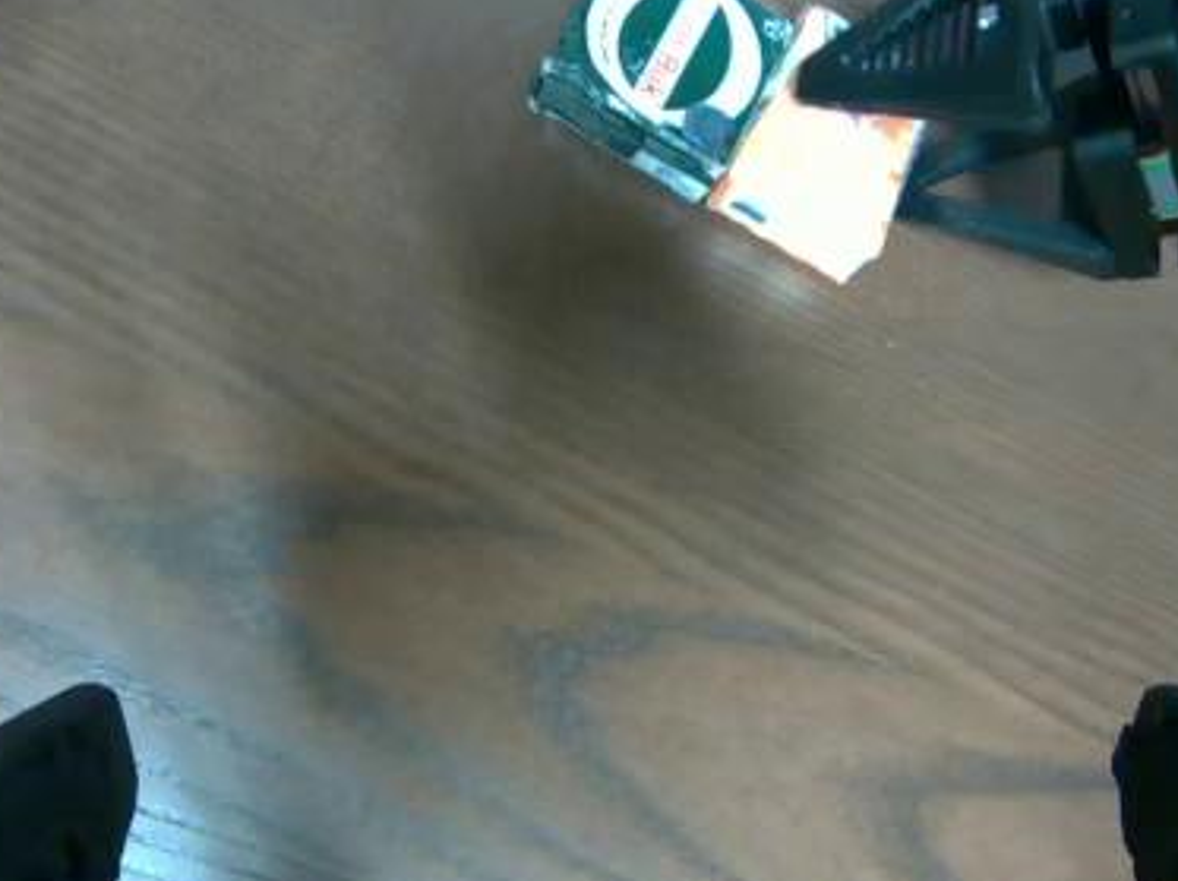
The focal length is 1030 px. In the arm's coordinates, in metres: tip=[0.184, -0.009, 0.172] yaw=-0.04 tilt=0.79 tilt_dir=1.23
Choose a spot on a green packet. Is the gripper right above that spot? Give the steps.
Green packet: at (655, 74)
Spot straight below the gripper: (400, 707)
Error right in the picture ≈ 0.059 m
Error up in the picture ≈ 0.180 m
Picture right, in the arm's axes = (cos(yaw), sin(yaw)) = (cos(-0.04), sin(-0.04)) = (0.999, -0.040)
Picture up, in the arm's axes = (-sin(yaw), cos(yaw)) = (0.040, 0.999)
Move = error right * picture right + error up * picture up = 0.059 * (0.999, -0.040) + 0.180 * (0.040, 0.999) = (0.066, 0.177) m
Goal = tip + move = (0.184, -0.009) + (0.066, 0.177) = (0.250, 0.168) m
Length of the move = sqrt(0.066^2 + 0.177^2) = 0.189 m
Lined up (within 0.02 m)? 0.189 >= 0.02, so no
